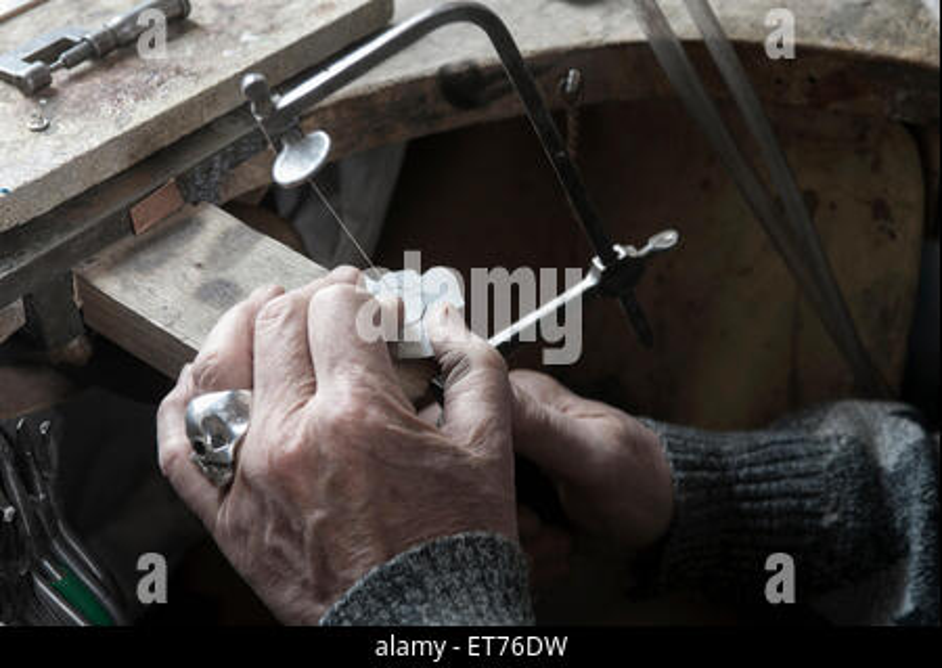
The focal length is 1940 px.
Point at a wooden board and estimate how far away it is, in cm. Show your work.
Pixel: (189, 285)
Edge pixels: (76, 281), (428, 369)
Span in the image = √((428 − 76)² + (369 − 281)²) = 363 px
True span ≈ 11.5 cm
Distance = focal length × true span / span in the image = 1940 × 11.5 / 363 = 61.5 cm
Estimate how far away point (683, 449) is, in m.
0.718
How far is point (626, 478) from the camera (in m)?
0.694
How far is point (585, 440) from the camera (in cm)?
68.4
